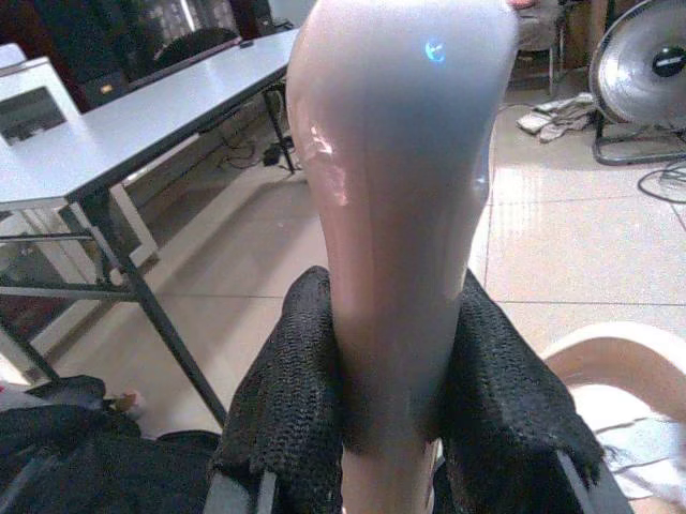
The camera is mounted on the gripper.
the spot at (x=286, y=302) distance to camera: 8 cm
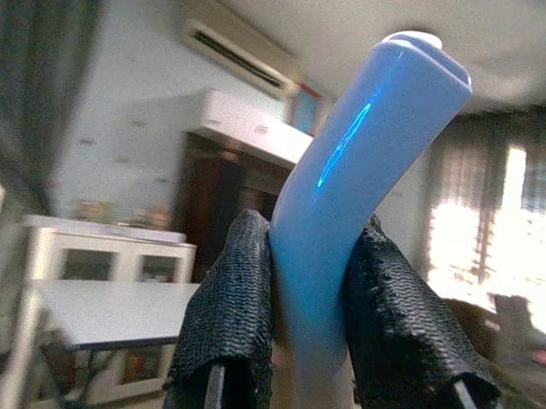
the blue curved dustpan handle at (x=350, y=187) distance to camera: 7 cm
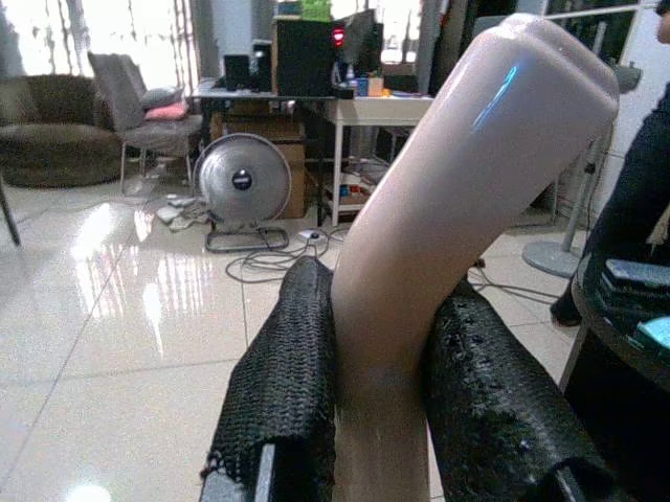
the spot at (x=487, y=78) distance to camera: 7 cm
